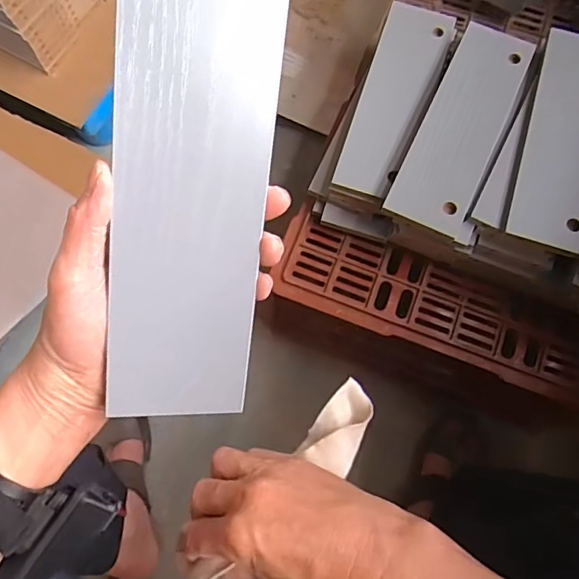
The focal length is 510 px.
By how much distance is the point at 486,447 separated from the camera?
29.37 inches

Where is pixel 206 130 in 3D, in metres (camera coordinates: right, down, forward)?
(-0.043, -0.083, 0.266)

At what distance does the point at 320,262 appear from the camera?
61.4 centimetres

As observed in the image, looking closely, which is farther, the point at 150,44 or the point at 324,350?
the point at 324,350

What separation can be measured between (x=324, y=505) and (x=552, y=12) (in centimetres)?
73.7

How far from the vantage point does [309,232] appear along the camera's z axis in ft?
2.03

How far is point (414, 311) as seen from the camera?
602 mm

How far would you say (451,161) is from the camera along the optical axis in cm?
54.1

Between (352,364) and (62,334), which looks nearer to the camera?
(62,334)

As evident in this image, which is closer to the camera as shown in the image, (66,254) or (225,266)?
(66,254)

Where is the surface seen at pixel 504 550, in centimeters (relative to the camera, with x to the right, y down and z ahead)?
(18.8, 22.7, 44.3)

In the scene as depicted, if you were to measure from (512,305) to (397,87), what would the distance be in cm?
28.6

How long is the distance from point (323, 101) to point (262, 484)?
76.3 centimetres

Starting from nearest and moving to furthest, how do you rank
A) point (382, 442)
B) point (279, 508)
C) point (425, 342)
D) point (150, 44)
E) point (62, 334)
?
point (150, 44)
point (62, 334)
point (279, 508)
point (425, 342)
point (382, 442)

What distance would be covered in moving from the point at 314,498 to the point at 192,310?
14.0 cm

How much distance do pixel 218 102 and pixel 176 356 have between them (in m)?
0.14

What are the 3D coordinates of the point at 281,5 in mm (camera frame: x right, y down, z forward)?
(-4, -141, 253)

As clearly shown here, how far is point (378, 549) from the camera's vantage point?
0.29m

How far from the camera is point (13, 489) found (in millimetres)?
289

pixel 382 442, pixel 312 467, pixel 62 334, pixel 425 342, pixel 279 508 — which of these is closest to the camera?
pixel 62 334

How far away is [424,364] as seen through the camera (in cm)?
74.7

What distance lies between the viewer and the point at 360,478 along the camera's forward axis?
76.8cm

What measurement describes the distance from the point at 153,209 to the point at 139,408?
0.388 ft
